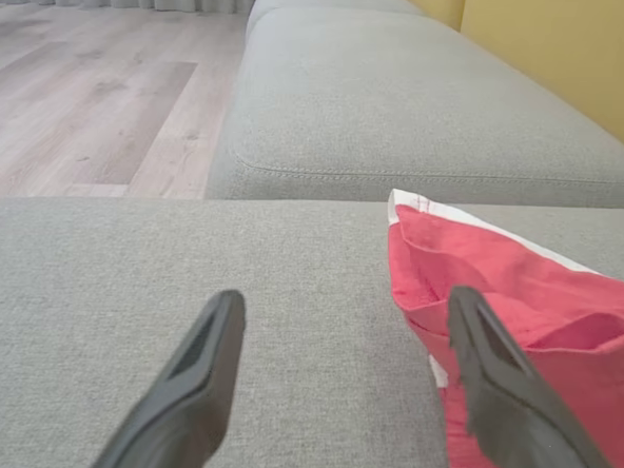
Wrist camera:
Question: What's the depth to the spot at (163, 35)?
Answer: I'd say 278.0 cm.

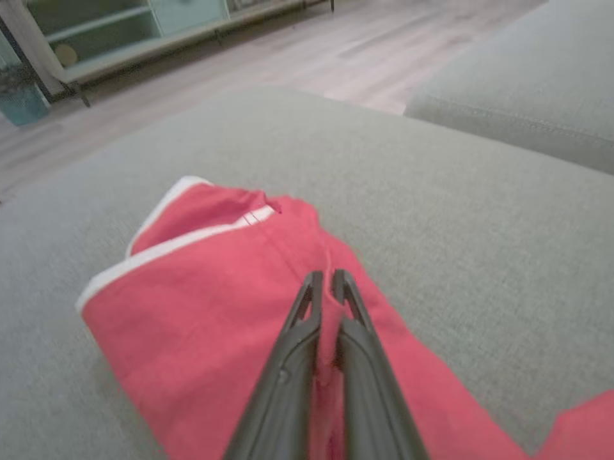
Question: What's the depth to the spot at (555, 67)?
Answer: I'd say 43.5 cm.

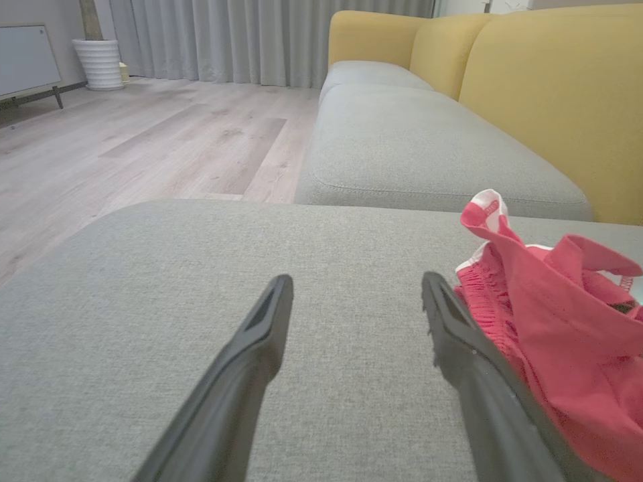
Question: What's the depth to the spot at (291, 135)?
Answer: I'd say 198.2 cm.

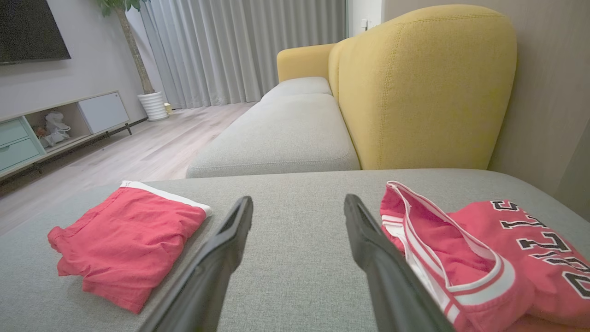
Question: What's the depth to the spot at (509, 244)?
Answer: I'd say 23.8 cm.

